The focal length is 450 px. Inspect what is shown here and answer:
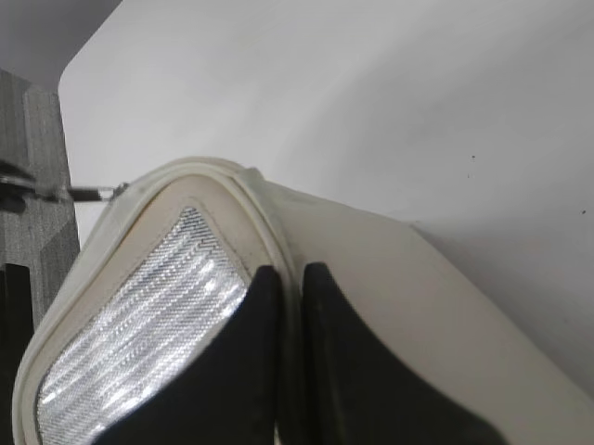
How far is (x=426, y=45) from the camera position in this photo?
27.0 cm

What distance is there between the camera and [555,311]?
191 millimetres

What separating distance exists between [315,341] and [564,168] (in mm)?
174

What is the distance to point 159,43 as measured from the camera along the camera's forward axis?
0.452 meters

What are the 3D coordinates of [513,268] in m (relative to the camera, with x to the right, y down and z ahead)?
(0.096, 0.028, 0.206)

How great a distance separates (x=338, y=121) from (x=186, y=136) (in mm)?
148

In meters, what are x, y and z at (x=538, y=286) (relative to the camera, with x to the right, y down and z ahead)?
(0.103, 0.035, 0.198)

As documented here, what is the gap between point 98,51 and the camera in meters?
0.524

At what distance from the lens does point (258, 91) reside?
34.4 centimetres

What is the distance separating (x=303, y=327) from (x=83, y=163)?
0.429m

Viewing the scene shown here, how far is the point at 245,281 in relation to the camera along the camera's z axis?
0.437ft

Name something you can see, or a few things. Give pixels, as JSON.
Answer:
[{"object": "grey stand", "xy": [88, 195]}]

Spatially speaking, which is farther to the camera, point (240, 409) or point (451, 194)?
point (451, 194)

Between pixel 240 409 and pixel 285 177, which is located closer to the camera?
pixel 240 409

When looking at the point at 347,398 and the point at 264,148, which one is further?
the point at 264,148

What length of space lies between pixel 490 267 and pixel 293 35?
0.728ft

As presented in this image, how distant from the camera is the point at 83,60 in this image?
540 mm

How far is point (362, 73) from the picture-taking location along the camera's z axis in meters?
0.291
